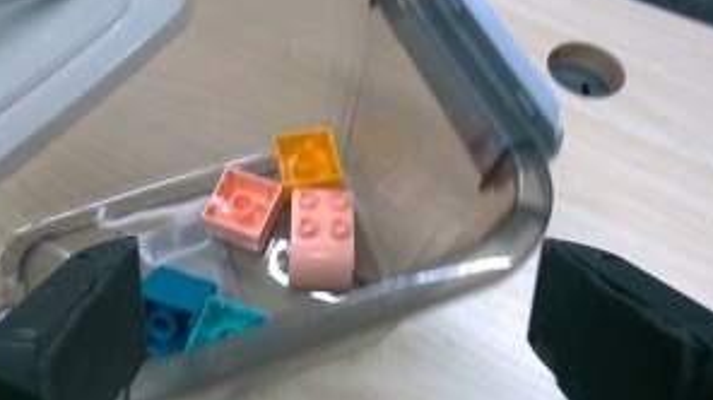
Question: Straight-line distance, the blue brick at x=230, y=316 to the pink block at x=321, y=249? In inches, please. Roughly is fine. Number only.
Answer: 2

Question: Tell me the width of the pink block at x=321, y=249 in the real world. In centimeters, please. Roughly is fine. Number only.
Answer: 3

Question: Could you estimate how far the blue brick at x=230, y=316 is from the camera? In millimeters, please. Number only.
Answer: 247

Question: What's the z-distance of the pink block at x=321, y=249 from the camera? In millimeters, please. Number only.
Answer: 259

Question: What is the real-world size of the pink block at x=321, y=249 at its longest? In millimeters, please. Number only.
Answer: 51

